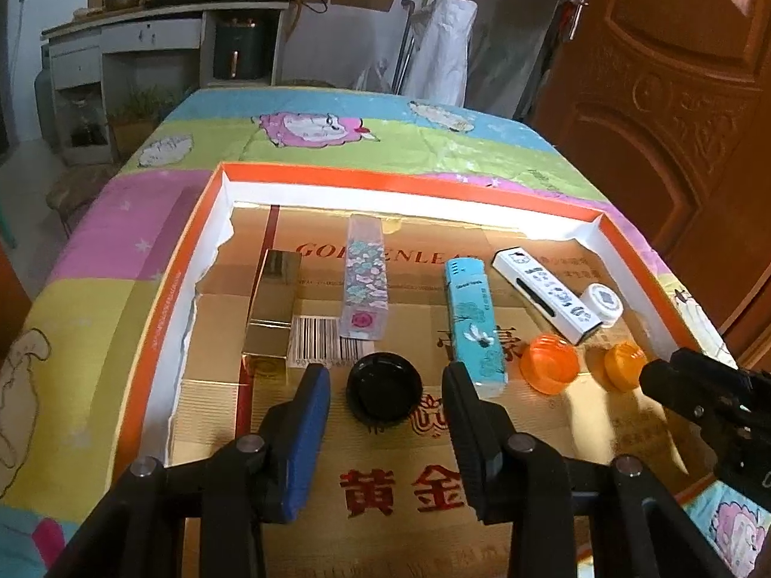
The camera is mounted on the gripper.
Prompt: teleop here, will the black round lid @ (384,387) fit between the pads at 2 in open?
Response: Yes.

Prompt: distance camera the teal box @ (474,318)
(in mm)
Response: About 174 mm.

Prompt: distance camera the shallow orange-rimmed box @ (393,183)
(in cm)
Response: About 23.6 cm.

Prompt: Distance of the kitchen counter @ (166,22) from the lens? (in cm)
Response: About 98.6 cm.

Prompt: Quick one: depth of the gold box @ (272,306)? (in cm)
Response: About 14.7 cm.

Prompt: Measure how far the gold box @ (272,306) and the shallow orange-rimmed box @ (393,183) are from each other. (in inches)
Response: About 5.0 in.

